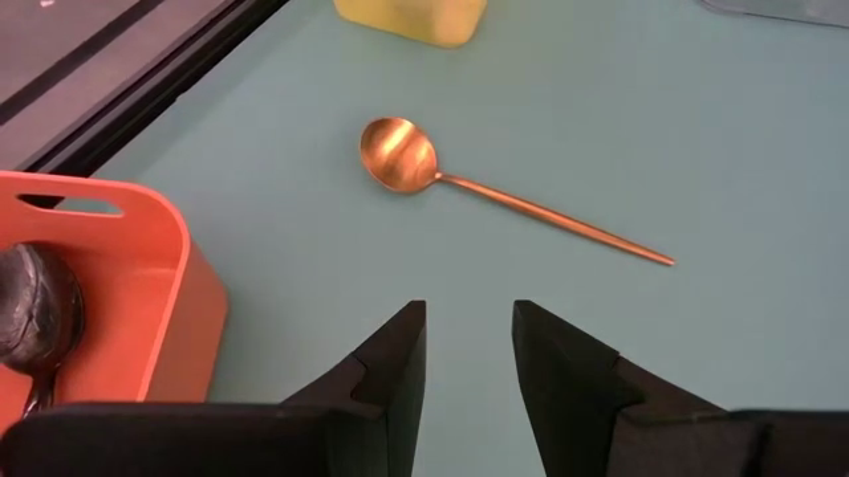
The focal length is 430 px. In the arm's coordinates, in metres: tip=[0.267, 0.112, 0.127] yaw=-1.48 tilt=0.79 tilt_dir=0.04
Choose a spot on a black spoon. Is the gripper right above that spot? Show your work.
Black spoon: at (32, 312)
Where the gripper would land: (436, 386)
Offset right in the image ≈ -0.198 m
Offset up in the image ≈ 0.029 m
Image right, in the arm's axes = (cos(yaw), sin(yaw)) = (cos(-1.48), sin(-1.48)) = (0.091, -0.996)
Image up, in the arm's axes = (-sin(yaw), cos(yaw)) = (0.996, 0.091)
Move = offset right × image right + offset up × image up = -0.198 × (0.091, -0.996) + 0.029 × (0.996, 0.091) = (0.011, 0.200) m
Target = tip + move = (0.267, 0.112) + (0.011, 0.200) = (0.278, 0.312) m
Length of the move = √(0.011² + 0.200²) = 0.200 m
Lined up (within 0.02 m)? 0.200 ≥ 0.02, so no
